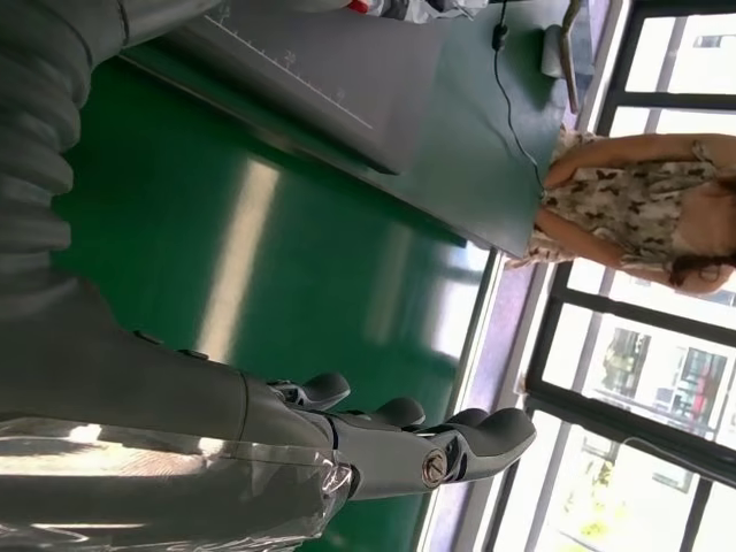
Q: How far does the camera sit from point (x=703, y=384)? Give it in cm. Number only.
A: 237
Q: Find the distance between the person at pixel (x=664, y=217) and the camera. Give it in cm. Number only.
A: 104
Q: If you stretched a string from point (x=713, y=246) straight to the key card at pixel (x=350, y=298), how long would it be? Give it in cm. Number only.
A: Not found.
